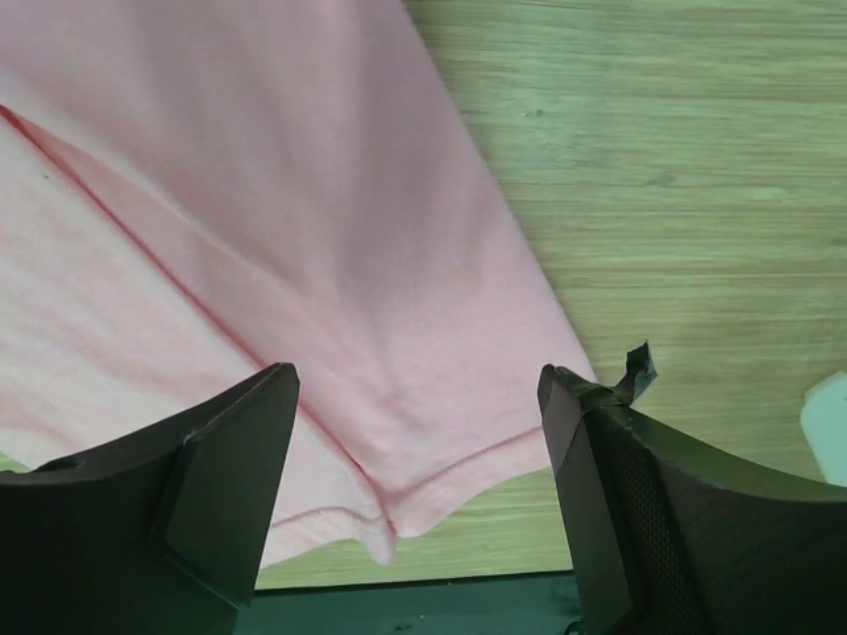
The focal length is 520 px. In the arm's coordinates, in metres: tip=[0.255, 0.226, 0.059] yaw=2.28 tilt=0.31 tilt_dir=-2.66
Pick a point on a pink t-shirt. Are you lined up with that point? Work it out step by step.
Pink t-shirt: pixel (248, 184)
Spot straight below the gripper: (408, 295)
Offset right in the picture ≈ -0.049 m
Offset up in the picture ≈ 0.043 m
Picture right, in the arm's axes = (cos(yaw), sin(yaw)) = (cos(2.28), sin(2.28)) = (-0.651, 0.759)
Picture up, in the arm's axes = (-sin(yaw), cos(yaw)) = (-0.759, -0.651)
Move = offset right × picture right + offset up × picture up = -0.049 × (-0.651, 0.759) + 0.043 × (-0.759, -0.651) = (-0.001, -0.065) m
Goal = tip + move = (0.255, 0.226) + (-0.001, -0.065) = (0.254, 0.161) m
Distance to move = √((-0.001)² + (-0.065)²) = 0.065 m
Lined up (within 0.02 m)? 0.065 ≥ 0.02, so no
